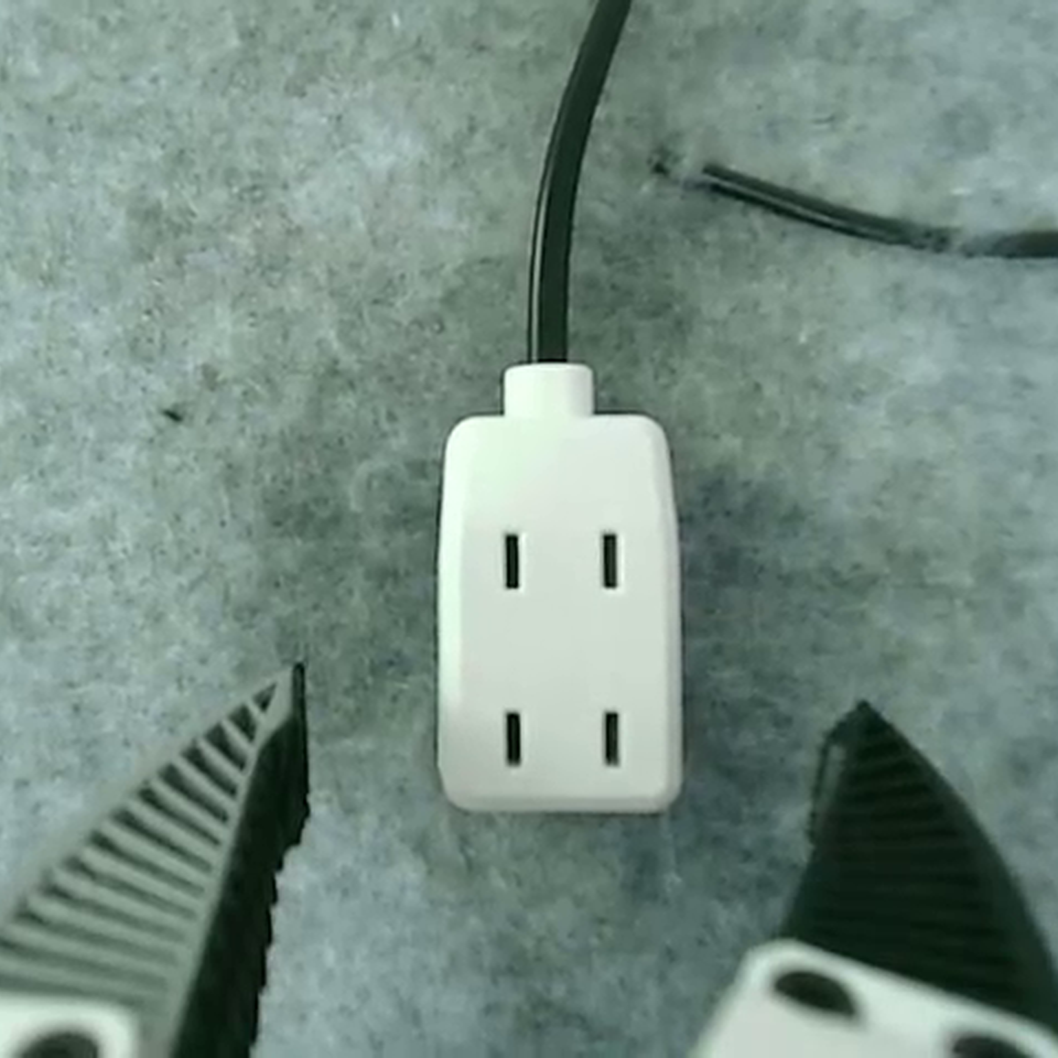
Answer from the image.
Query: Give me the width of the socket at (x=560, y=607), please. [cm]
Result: 2.7 cm
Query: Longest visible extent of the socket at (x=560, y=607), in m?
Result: 0.052 m
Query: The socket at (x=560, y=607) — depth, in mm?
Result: 114 mm
